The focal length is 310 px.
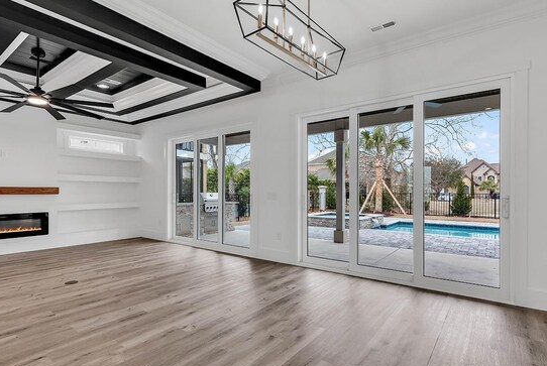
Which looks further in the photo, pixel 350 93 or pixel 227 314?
pixel 350 93

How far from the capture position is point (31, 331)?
2500mm

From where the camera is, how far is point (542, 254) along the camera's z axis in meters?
3.15

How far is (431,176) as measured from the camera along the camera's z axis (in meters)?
3.84

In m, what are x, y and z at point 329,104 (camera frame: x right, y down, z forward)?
(0.81, -1.15, 4.58)

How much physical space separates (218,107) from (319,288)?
3.97 meters

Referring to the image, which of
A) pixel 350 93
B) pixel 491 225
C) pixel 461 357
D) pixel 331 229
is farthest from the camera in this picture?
pixel 331 229

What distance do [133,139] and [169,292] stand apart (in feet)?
17.6

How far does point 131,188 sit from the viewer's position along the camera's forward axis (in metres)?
7.65

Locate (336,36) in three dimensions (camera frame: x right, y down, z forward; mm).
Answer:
(780, -1822, 3925)

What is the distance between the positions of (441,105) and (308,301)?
2825 mm

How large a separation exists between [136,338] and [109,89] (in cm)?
536

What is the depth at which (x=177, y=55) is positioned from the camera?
12.7ft

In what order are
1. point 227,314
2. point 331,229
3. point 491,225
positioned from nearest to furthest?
point 227,314
point 491,225
point 331,229

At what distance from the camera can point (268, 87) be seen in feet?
17.3

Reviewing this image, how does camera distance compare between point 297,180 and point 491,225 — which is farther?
point 297,180

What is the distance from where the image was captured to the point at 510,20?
3.36 meters

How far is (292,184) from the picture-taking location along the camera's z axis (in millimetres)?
4931

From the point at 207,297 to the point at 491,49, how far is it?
412cm

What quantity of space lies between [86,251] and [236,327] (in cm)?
455

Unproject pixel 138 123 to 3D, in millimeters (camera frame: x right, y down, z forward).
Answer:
(-3360, -1474, 7596)

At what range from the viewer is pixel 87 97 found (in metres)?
6.21

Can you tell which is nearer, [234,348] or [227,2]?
[234,348]
